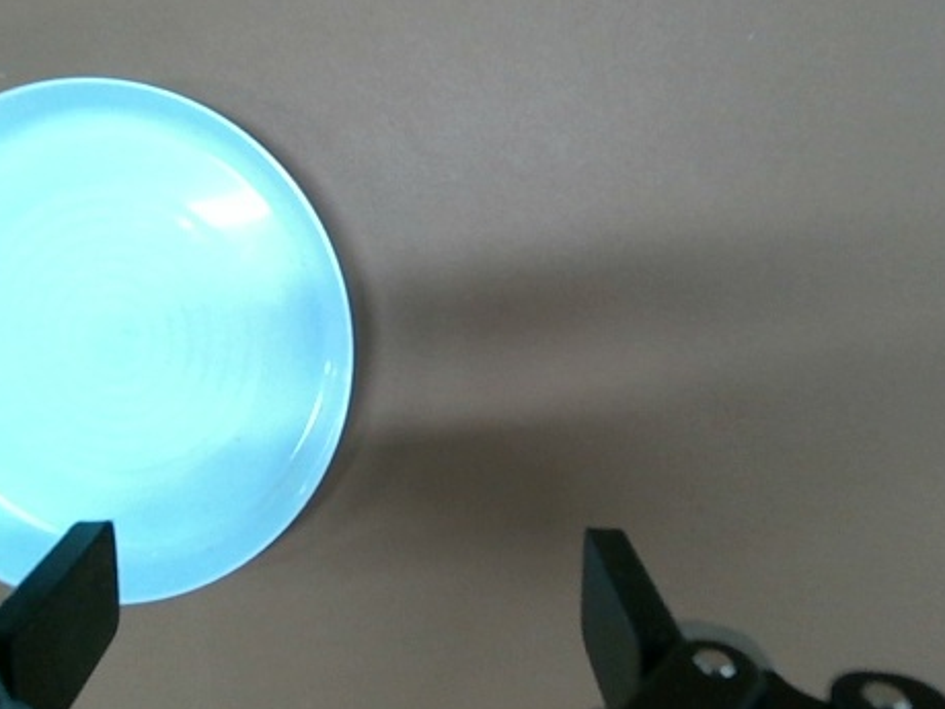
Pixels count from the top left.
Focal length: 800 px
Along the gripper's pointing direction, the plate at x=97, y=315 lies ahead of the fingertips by 13.1 cm.
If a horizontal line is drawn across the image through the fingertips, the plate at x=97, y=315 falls above it.
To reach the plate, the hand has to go left.
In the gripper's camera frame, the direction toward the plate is up.
